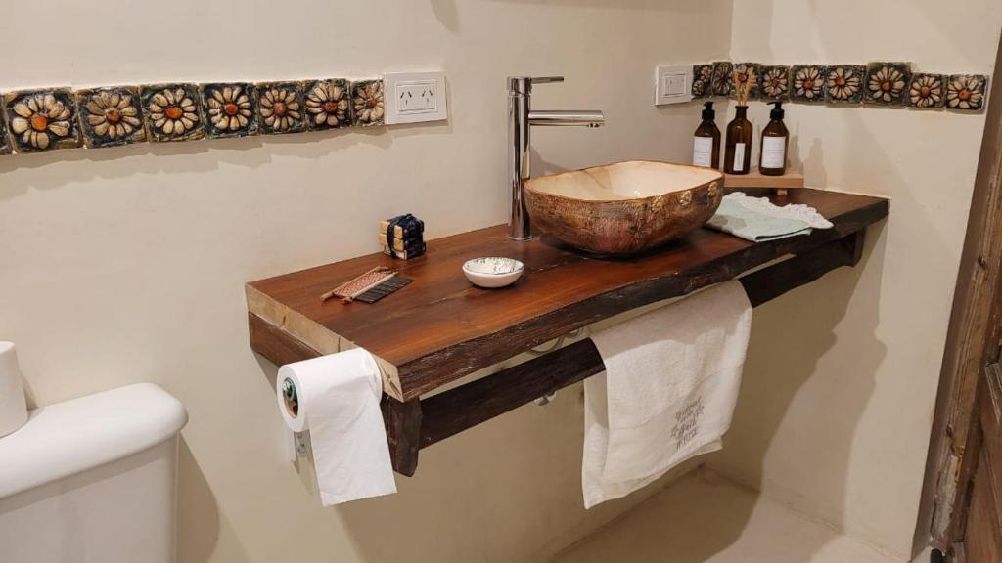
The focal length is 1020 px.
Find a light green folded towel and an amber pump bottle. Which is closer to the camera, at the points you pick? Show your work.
Light green folded towel: at (764, 218), depth ~ 173.0 cm
Amber pump bottle: at (775, 145), depth ~ 195.9 cm
Compare the depths: 173.0 < 195.9
Closer to the camera: light green folded towel
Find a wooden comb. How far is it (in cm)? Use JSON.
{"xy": [369, 286], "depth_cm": 143.2}
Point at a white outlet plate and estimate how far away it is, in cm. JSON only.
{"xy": [415, 97], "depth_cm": 159.2}
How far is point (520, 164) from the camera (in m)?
1.677
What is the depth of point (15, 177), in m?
1.277
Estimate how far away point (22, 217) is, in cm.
128.7
